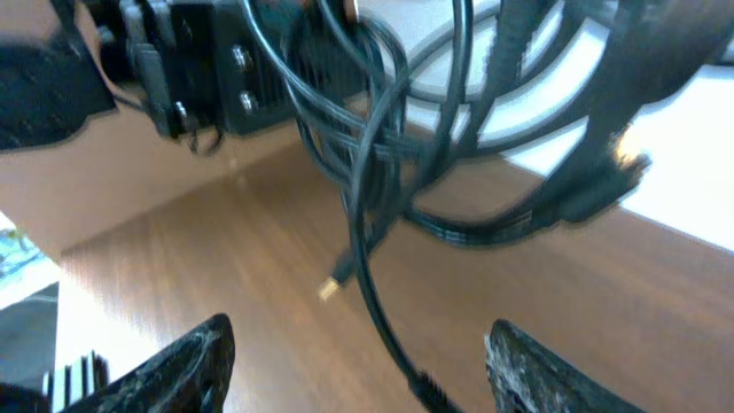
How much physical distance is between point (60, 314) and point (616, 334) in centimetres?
81.2

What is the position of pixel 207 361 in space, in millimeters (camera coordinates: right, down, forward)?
(-32, 32, 76)

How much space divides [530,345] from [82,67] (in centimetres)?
25.8

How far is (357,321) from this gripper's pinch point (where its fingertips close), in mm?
420

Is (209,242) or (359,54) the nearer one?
(359,54)

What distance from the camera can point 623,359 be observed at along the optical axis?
397 mm

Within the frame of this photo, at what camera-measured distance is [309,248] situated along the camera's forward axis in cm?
63.1

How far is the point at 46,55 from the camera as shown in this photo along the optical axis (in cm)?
20.0

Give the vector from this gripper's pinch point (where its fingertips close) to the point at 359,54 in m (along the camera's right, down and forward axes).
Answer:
(-0.002, -0.096, 0.057)

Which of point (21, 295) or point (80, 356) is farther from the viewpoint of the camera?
point (21, 295)

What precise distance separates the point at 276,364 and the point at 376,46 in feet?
1.387

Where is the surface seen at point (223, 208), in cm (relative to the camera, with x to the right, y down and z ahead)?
(-29.5, 0.7, 77.8)

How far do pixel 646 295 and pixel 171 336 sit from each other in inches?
24.89

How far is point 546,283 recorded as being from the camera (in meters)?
0.491

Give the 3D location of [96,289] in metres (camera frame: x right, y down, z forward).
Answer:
(-0.465, 0.148, 0.643)

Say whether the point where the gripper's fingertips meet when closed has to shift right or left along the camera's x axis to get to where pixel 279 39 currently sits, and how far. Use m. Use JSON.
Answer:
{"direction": "left", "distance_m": 0.037}

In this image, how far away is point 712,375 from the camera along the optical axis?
0.371 meters

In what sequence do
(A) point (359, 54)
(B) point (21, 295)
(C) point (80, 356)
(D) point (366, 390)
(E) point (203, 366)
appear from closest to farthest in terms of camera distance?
(E) point (203, 366) < (A) point (359, 54) < (D) point (366, 390) < (C) point (80, 356) < (B) point (21, 295)

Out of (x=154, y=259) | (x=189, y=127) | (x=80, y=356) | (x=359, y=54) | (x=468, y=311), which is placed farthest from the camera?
(x=154, y=259)

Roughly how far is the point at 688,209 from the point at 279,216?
0.643 meters

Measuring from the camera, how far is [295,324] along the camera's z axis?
0.511m

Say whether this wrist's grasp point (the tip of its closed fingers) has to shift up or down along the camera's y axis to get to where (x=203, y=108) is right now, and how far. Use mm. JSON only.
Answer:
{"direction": "up", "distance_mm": 85}

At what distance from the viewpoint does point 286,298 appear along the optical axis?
0.551m

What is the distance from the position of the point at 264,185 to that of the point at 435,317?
19.65 inches

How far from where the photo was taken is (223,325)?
8.6 centimetres

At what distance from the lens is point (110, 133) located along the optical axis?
0.719 metres

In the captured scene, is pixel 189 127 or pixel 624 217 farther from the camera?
pixel 624 217
